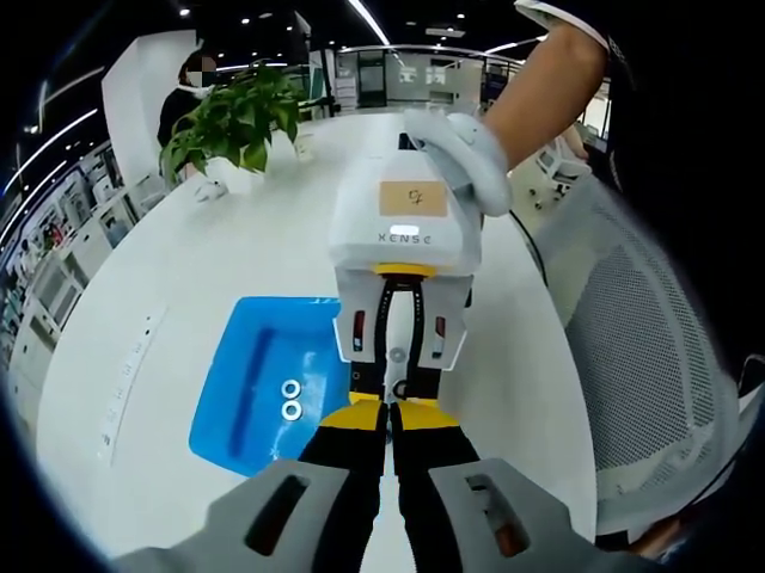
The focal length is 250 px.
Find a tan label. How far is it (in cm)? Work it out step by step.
Position in the image: (402, 197)
Edges: (380, 199), (446, 199)
Span in the image = 446 - 380 = 66 px
True span ~ 2.5 cm
Depth = focal length * true span / span in the image = 250 * 2.5 / 66 = 9.5 cm
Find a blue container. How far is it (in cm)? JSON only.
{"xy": [277, 340], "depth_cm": 25.5}
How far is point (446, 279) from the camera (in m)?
0.148
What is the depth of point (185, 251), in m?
0.397
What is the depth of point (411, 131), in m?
0.102
